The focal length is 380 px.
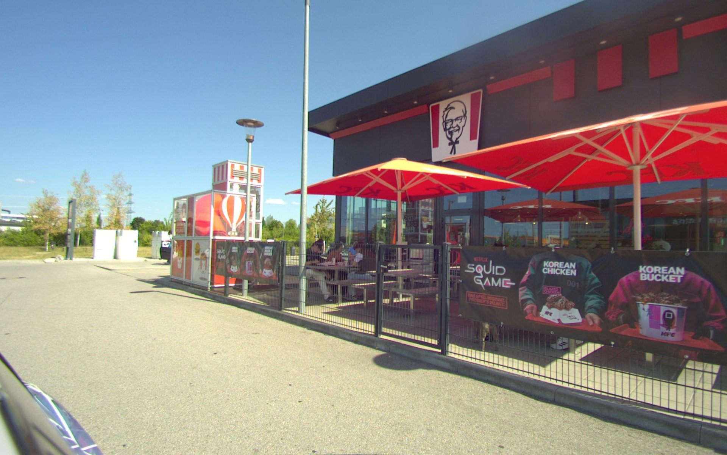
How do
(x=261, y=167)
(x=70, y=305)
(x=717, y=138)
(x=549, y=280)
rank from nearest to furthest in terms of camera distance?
(x=549, y=280) < (x=717, y=138) < (x=70, y=305) < (x=261, y=167)

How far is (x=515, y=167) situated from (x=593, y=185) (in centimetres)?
220

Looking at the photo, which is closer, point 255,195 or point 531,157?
point 531,157

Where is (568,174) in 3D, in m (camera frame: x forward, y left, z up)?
(7.38, -4.11, 0.99)

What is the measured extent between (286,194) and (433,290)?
15.2 feet

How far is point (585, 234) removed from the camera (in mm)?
12352

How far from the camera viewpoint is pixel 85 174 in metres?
44.8

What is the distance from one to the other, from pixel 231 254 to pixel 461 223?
12.5 metres

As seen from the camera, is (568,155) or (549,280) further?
(568,155)

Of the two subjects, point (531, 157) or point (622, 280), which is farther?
point (531, 157)

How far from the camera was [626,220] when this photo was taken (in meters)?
8.77

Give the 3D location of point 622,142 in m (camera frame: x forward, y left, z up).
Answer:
(6.13, -4.29, 1.32)

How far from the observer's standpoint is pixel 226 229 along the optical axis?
1172cm

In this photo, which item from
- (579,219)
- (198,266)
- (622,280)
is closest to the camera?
(622,280)

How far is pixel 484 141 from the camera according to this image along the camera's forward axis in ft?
37.4

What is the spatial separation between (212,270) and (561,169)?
8.22 metres

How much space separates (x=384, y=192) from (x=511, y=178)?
3.94m

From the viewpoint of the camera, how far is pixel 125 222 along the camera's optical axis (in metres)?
47.0

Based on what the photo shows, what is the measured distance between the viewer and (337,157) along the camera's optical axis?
1603cm

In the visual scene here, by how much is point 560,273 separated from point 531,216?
13309 mm

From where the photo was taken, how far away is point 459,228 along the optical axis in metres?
18.4

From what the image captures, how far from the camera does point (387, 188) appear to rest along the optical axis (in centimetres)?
1002

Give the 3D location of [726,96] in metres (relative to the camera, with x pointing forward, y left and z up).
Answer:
(3.86, -3.77, 1.29)
